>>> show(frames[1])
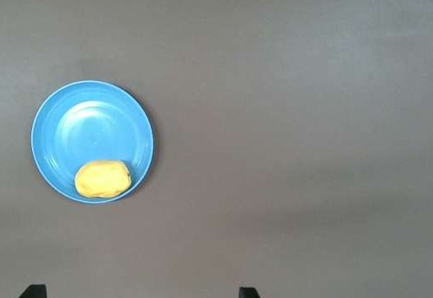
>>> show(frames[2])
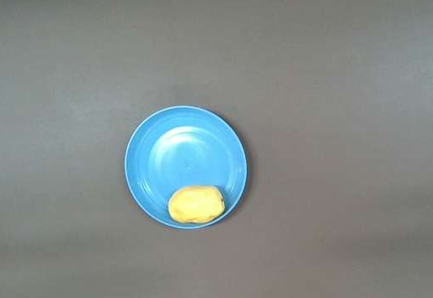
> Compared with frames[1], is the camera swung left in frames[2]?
yes
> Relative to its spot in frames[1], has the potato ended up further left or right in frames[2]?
right
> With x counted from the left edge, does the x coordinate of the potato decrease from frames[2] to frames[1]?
yes
